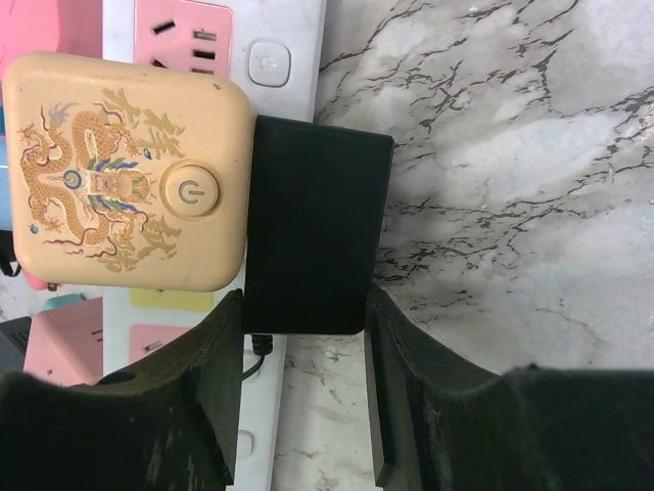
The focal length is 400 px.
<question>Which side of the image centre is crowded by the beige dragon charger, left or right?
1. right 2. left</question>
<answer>2.</answer>
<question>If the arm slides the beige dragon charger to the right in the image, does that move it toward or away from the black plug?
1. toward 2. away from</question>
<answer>1.</answer>
